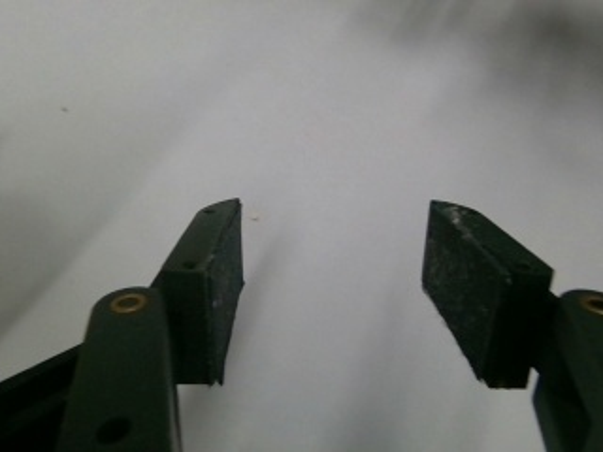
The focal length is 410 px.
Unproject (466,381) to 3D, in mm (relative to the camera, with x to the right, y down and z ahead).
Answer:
(64, 60, 159)

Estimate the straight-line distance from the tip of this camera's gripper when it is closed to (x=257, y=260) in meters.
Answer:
0.051

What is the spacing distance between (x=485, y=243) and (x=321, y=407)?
88mm

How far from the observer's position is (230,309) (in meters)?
0.093

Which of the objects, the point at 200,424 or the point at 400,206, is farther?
the point at 400,206

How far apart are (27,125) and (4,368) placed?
88 mm

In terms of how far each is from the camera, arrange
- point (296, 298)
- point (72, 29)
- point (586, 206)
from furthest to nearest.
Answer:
point (586, 206) > point (72, 29) > point (296, 298)

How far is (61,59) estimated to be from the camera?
0.546ft

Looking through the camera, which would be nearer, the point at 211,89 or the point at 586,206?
the point at 211,89

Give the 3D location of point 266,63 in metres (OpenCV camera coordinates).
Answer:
(-0.017, -0.078, 0.196)

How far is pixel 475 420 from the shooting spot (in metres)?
0.154

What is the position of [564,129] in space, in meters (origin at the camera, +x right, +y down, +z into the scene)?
(0.152, -0.056, 0.238)

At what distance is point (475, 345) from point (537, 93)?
22.0cm

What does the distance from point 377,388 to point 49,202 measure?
0.135 metres

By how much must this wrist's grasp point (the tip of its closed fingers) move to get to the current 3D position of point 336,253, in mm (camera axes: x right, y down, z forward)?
(6, 9, 54)

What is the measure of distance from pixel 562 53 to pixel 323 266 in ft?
0.758

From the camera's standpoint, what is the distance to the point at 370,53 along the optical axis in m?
0.218

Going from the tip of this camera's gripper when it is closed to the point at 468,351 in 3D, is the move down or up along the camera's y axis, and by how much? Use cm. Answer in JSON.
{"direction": "down", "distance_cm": 2.4}

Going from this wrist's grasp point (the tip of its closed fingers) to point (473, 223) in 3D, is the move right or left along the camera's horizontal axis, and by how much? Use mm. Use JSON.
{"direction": "right", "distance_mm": 30}

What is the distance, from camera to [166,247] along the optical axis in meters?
0.148

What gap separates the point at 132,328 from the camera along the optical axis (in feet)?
0.206

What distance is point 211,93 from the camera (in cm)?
18.0

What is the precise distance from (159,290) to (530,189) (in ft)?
0.662

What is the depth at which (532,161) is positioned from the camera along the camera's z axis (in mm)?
220

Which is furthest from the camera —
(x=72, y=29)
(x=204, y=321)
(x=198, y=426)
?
(x=72, y=29)

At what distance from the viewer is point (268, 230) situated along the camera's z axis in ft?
0.529

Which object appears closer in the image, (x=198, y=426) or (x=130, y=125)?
(x=198, y=426)
